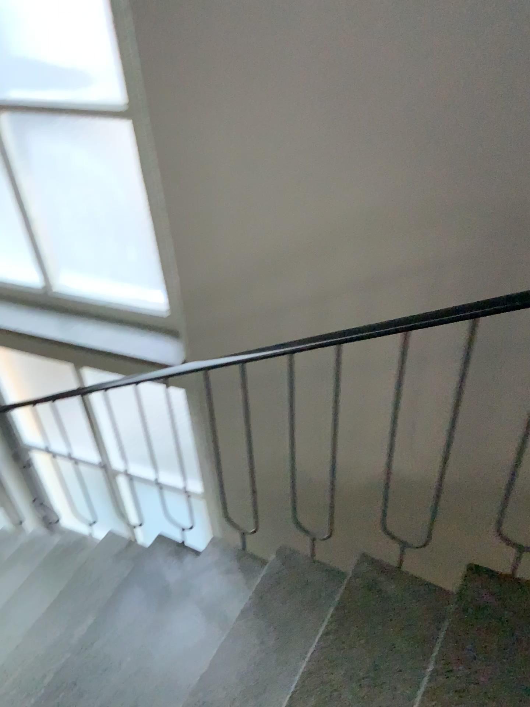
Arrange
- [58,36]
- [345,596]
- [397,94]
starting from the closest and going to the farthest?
[397,94], [345,596], [58,36]

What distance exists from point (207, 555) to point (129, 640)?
407 millimetres

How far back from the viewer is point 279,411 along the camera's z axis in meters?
2.28

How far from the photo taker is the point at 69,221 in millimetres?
2418

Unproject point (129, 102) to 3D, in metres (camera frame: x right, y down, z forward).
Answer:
(-0.42, -0.77, 1.85)

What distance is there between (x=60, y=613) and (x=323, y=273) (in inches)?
72.4

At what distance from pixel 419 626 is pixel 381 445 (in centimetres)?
69

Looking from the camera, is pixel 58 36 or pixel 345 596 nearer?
pixel 345 596

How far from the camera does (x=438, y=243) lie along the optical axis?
1.61 metres

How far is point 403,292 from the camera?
175 cm

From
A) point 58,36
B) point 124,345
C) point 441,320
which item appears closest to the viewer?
point 441,320

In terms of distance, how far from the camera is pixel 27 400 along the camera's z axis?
10.7 feet

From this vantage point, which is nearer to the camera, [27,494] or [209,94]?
[209,94]

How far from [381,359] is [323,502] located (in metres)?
0.84

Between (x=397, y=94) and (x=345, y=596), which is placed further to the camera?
(x=345, y=596)

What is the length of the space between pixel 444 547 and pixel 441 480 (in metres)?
0.38

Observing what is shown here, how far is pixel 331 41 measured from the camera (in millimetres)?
1401

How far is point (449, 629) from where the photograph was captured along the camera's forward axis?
1474 millimetres

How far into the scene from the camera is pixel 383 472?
226 cm

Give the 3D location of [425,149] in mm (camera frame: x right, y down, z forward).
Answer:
(403, -492, 1473)

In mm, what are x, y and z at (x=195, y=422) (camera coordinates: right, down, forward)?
(-295, 333, 2559)

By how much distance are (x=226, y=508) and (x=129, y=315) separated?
3.20ft

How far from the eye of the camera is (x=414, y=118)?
144 cm
